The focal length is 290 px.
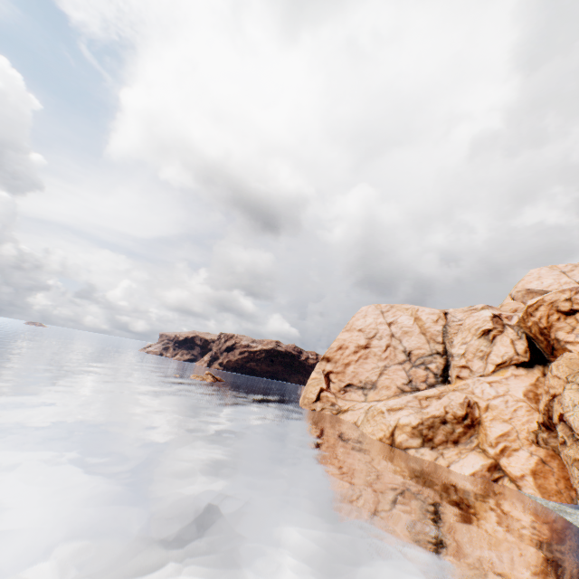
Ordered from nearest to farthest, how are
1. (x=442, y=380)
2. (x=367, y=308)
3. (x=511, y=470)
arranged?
1. (x=511, y=470)
2. (x=442, y=380)
3. (x=367, y=308)

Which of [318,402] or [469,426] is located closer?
[469,426]

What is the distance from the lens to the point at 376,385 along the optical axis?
62531mm

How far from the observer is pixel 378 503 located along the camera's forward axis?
20188 millimetres

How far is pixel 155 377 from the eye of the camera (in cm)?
6241

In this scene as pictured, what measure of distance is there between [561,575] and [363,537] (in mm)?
10577

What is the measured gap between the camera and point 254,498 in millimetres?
17672

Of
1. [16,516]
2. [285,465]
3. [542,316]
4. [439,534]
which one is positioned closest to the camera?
[16,516]

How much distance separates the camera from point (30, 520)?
40.6ft

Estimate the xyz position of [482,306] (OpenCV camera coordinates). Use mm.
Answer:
(40698, 3527, 61000)

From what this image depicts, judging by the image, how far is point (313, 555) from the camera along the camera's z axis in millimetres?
13422

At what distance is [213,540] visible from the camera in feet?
43.4

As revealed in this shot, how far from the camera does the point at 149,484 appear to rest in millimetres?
17188

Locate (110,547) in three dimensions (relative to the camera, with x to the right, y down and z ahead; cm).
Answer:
(-718, 1039, 1164)

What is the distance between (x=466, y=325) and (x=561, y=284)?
26361mm

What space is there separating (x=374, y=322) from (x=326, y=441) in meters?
44.0

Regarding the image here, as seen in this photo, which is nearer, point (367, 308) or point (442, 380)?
point (442, 380)

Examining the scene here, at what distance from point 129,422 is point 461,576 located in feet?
91.0

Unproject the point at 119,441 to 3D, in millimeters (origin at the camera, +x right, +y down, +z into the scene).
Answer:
(-13541, 12096, 23109)

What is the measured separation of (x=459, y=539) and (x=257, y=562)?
12.9m

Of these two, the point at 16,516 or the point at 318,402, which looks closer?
the point at 16,516

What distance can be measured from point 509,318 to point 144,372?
76.1m

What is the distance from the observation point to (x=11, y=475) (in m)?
15.5
